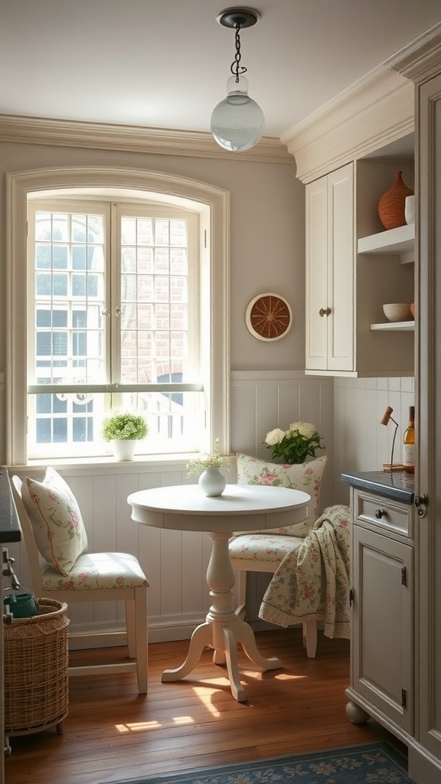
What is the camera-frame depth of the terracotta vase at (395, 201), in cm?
369.9
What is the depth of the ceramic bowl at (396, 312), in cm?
374.4
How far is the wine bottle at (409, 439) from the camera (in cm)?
323.8
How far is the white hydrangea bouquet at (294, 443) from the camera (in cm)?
443.8
